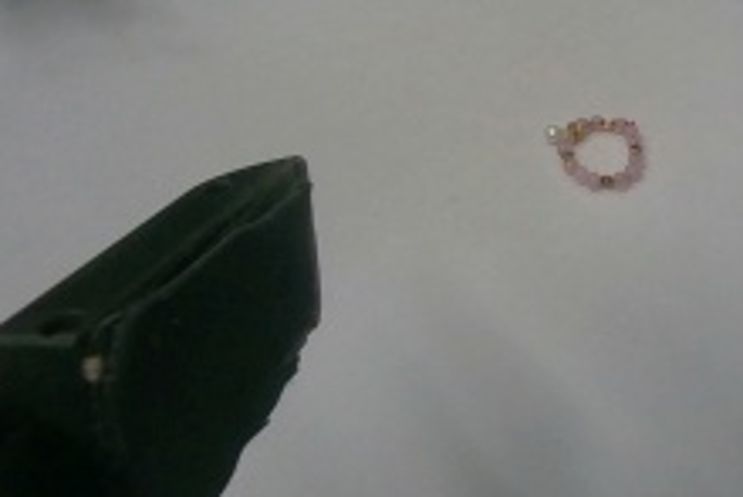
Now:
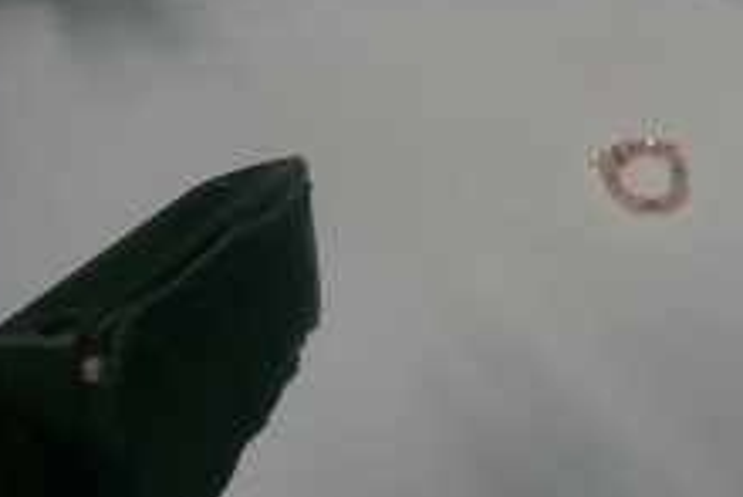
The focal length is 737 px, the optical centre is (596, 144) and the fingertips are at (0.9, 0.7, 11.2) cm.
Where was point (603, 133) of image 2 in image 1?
[560, 110]
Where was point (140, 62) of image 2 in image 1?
[82, 40]
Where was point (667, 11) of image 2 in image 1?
out of view
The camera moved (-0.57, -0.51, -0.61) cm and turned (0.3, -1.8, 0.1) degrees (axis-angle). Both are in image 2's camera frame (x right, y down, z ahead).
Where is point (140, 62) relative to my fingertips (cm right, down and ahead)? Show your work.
Match in image 1: (82, 40)
Lens distortion: small
With the camera's turn undone = (82, 40) rotated by (-0.3, 1.8, -0.1) degrees = (116, 47)
Parallax in x = 116 - 140 = -24 px
Pixels from centre = 116 - 596 = -480 px
Depth = (focal length * move right - pixels from centre * move ahead) / parallax = (737 * (-0.57) - (-480) * (-0.61)) / (-24) = (-420.09 - 292.8) / (-24) = -712.89 / (-24) = 29.7 cm
Right of the camera ~ -18.6 cm
Down from the camera ~ -3.3 cm
Offset = (right, down, depth) - fingertips = (-18.6, -3.3, 29.7) - (0.9, 0.7, 11.2) = (-19.5, -4.0, 18.5) cm
Would the fingertips close on that exact spot? no
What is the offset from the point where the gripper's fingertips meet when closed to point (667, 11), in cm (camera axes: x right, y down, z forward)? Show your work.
Match in image 1: out of view, so can't triangulate
Depth ~ 28.2 cm
Right of the camera = (x - centre x) * depth / focal length = (667 - 596) * 28.2 / 737 = 2.7 cm
Down from the camera = (y - centre y) * depth / focal length = (11 - 144) * 28.2 / 737 = -5.1 cm
Offset = (right, down, depth) - fingertips = (2.7, -5.1, 28.2) - (0.9, 0.7, 11.2) = (1.8, -5.8, 17.0) cm
Would the fingertips close on that exact spot? no
